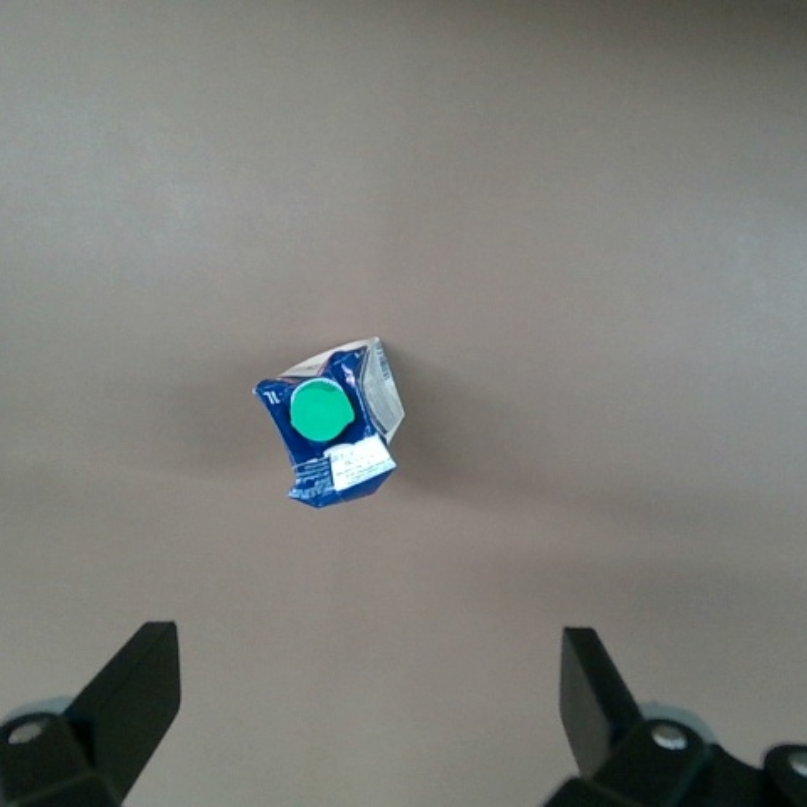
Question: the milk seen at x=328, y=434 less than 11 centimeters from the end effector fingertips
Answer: Nope

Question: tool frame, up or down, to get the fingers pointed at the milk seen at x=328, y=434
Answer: Up

